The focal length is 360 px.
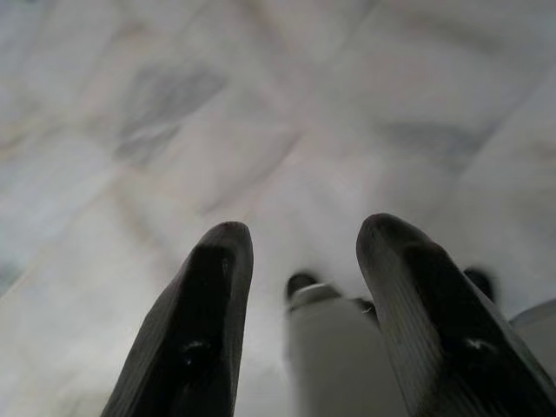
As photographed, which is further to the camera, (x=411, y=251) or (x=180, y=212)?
(x=180, y=212)

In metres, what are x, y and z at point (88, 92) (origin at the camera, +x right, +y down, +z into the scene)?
(-0.405, -0.242, 0.740)

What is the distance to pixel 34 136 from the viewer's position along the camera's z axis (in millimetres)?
744

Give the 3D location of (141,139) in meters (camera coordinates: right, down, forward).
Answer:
(-0.276, -0.135, 0.697)

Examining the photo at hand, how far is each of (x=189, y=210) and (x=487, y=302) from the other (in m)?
0.617

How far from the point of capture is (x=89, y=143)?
0.722m

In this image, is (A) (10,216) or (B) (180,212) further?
(A) (10,216)

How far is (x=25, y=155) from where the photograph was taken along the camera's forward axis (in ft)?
2.434

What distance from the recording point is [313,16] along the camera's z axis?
727 mm

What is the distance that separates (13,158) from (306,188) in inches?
24.57

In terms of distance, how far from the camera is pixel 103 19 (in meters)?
0.757

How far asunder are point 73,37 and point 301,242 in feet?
2.167

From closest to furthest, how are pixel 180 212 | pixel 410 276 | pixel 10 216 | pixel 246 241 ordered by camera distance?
pixel 410 276 < pixel 246 241 < pixel 180 212 < pixel 10 216

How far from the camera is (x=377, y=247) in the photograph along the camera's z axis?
87 millimetres

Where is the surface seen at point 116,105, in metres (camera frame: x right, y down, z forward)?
(-0.337, -0.210, 0.724)

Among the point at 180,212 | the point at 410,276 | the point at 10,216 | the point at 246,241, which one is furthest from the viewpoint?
the point at 10,216

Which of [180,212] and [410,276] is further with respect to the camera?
[180,212]

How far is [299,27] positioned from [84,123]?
0.485 m

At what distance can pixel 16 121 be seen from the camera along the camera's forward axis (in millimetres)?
752

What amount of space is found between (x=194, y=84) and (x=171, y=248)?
0.325 m

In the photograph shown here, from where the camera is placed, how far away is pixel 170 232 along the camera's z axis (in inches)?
25.52

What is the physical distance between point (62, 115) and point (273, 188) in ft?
1.586

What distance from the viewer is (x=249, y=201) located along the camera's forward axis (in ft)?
2.096
